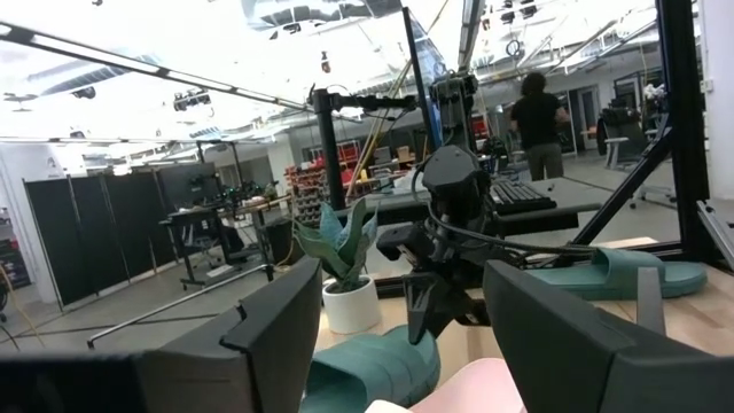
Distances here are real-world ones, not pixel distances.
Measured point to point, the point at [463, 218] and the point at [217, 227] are 453.3 cm apart.
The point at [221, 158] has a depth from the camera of 520.6 cm.
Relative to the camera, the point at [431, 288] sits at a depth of 40.5 cm.
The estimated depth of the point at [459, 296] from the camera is 43.1 cm.
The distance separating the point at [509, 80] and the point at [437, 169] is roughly 497.9 cm.
